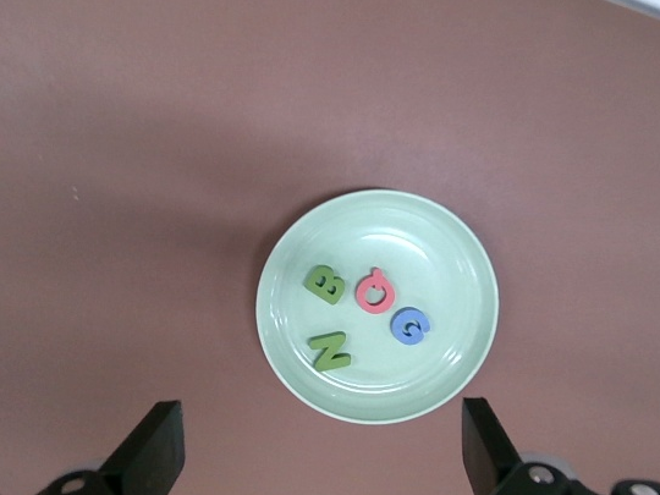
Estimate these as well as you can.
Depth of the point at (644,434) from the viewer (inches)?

17.0in

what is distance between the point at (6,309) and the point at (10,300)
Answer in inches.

0.4in

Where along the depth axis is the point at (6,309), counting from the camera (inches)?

16.0in

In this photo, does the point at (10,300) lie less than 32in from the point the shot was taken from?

Yes

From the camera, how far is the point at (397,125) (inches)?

15.1in

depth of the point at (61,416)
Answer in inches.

16.6in

